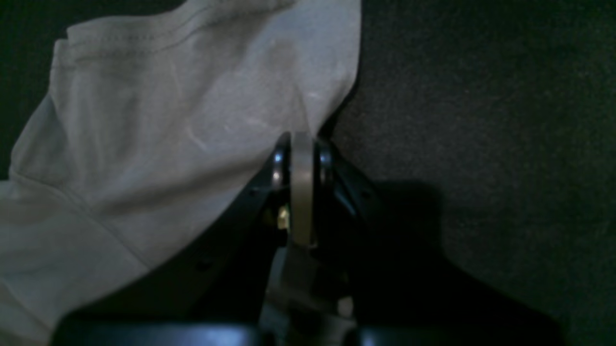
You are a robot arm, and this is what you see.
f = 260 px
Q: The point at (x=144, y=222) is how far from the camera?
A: About 5.3 inches
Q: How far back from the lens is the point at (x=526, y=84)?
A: About 4.1 inches
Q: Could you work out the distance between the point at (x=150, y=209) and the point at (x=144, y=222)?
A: About 0.3 inches
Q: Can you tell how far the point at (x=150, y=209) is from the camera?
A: About 5.3 inches
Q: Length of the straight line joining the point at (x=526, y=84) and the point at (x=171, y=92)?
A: About 6.2 inches
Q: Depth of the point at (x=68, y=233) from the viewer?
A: About 5.6 inches
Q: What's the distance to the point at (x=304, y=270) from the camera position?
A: About 4.4 inches
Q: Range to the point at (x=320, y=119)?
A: About 4.4 inches
